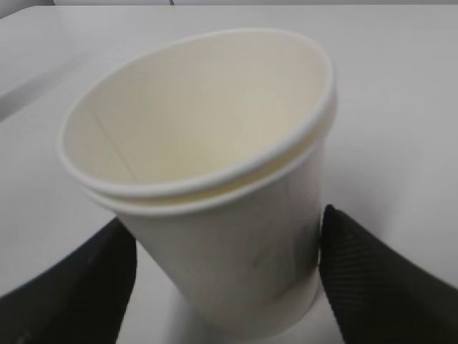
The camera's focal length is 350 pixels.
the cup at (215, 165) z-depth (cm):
13.9
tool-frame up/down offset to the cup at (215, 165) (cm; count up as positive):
1.3
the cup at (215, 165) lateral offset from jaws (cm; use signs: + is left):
0.4
